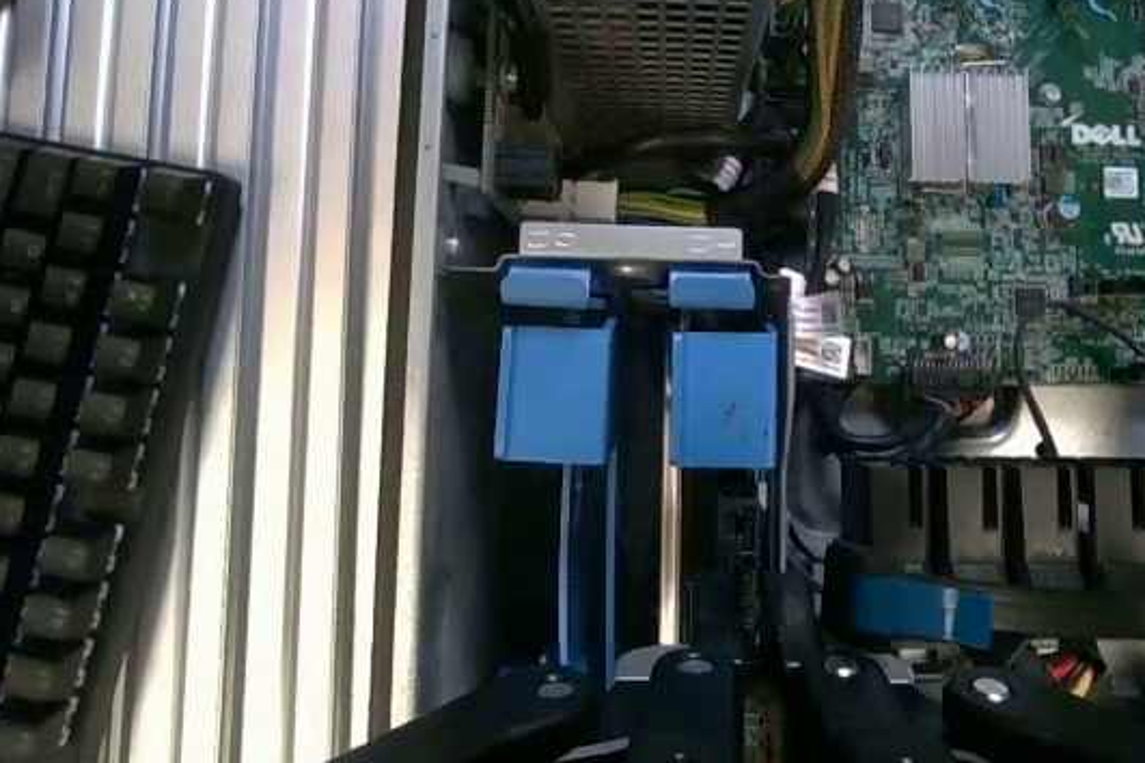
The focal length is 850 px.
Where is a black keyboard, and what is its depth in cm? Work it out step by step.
Position in the image: (111, 242)
Edge pixels: (116, 158), (116, 680)
Span in pixels = 680 − 158 = 522 px
Physical span ≈ 18.3 cm
Depth = focal length × physical span / span in pixels = 850 × 18.3 / 522 = 29.8 cm
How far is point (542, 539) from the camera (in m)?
0.20
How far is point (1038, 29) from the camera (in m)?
0.32
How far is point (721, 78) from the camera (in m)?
0.23
